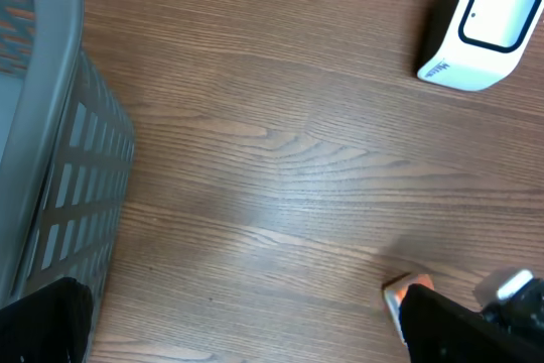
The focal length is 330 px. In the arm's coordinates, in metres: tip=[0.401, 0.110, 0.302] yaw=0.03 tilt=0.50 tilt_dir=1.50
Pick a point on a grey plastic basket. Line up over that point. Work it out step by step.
Grey plastic basket: pixel (26, 130)
Going straight down, the gripper lands at: (226, 220)
Error right in the image ≈ -0.075 m
Error up in the image ≈ 0.052 m
Image right, in the arm's axes = (cos(yaw), sin(yaw)) = (cos(0.03), sin(0.03)) = (1.000, 0.030)
Image up, in the arm's axes = (-sin(yaw), cos(yaw)) = (-0.030, 1.000)
Move = error right * image right + error up * image up = -0.075 * (1.000, 0.030) + 0.052 * (-0.030, 1.000) = (-0.077, 0.050) m
New position = tip + move = (0.401, 0.110) + (-0.077, 0.050) = (0.324, 0.160) m
Length of the move = sqrt((-0.077)^2 + 0.050^2) = 0.092 m
Lined up before moving (within 0.02 m)? 0.092 >= 0.02, so no
